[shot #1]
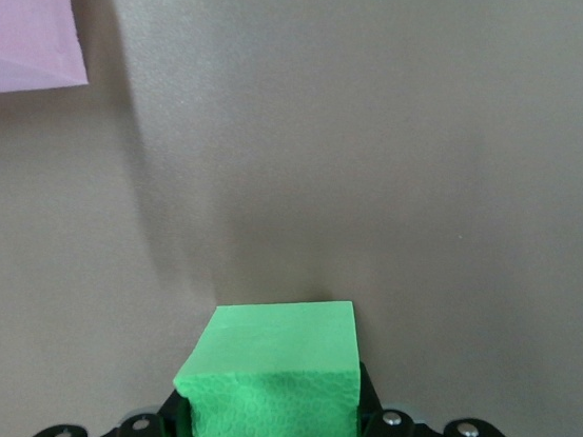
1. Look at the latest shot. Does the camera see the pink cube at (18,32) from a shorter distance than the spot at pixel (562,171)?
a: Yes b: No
a
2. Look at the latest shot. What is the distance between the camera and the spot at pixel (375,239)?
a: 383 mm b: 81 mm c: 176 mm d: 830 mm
c
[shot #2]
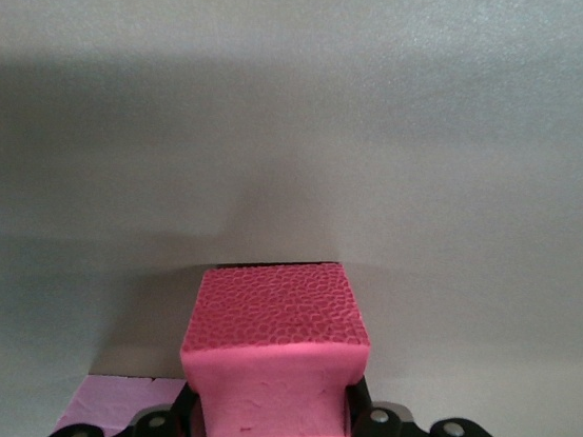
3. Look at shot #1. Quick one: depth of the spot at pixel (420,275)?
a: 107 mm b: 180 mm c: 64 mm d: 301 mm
b
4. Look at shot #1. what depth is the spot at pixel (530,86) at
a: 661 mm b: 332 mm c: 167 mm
c
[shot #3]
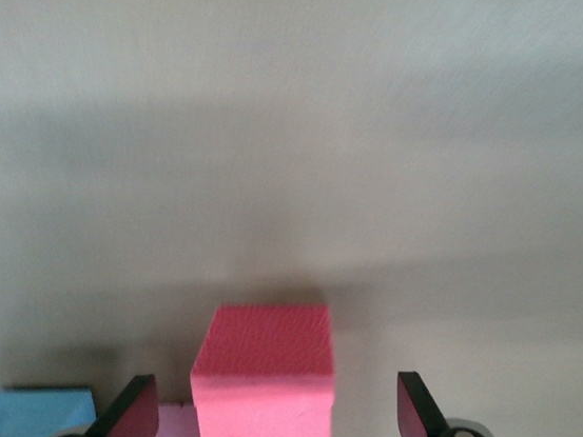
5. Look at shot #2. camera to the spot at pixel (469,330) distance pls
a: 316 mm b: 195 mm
b
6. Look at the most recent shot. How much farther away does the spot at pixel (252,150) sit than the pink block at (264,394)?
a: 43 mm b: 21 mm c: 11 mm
a
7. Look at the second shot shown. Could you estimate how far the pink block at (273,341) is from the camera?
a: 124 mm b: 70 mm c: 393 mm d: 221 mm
a
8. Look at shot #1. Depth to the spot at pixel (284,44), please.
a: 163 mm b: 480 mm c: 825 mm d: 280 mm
a
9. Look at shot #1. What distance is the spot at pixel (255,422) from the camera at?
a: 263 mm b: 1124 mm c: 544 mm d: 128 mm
d
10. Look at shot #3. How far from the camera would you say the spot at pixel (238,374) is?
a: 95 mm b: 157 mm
b
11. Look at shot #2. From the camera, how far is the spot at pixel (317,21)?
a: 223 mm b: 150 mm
b
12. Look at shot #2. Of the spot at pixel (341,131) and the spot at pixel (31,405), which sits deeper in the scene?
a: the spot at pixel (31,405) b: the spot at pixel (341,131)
a
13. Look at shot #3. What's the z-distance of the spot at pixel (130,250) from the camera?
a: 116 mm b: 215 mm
b
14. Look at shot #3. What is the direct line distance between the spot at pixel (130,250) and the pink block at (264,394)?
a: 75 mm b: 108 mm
b
